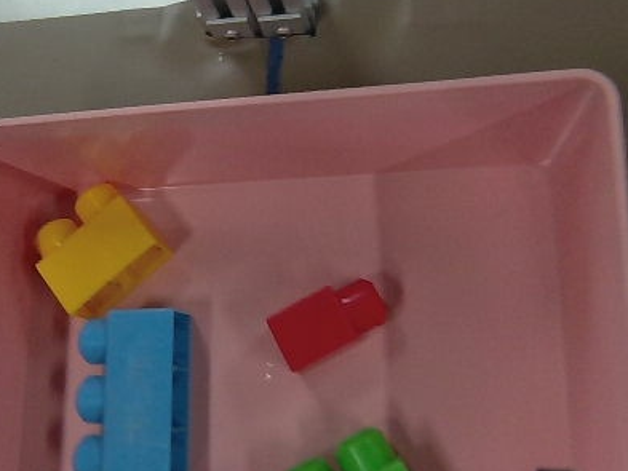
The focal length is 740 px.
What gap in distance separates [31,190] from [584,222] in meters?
0.307

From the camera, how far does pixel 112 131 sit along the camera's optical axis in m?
0.362

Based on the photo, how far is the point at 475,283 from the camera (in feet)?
1.335

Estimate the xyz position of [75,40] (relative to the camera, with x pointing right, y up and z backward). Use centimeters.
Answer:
(-15.6, 12.8, -47.3)

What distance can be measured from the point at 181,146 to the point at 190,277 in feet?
0.279

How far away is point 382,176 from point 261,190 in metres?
0.070

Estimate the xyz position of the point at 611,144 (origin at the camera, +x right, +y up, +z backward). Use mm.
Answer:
(120, 37, -313)

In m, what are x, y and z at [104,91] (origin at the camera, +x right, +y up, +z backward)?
(-0.133, 0.092, -0.463)

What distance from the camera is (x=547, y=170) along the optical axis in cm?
40.9

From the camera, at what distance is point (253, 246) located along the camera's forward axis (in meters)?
0.427

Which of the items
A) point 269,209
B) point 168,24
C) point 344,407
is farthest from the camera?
point 168,24

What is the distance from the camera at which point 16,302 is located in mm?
424

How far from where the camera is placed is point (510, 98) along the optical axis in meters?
0.335

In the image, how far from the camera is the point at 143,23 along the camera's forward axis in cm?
46.9

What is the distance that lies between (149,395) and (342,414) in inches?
4.07

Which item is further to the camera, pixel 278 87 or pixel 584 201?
pixel 278 87

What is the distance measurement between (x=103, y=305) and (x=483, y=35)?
0.269 meters

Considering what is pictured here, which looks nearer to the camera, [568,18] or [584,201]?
[584,201]

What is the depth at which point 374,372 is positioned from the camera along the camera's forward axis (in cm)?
40.5

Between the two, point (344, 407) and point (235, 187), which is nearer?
point (344, 407)

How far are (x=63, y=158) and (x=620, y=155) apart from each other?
27.4 centimetres

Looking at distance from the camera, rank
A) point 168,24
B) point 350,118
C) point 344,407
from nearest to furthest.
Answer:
point 350,118, point 344,407, point 168,24

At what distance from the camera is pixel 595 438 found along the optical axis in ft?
1.140
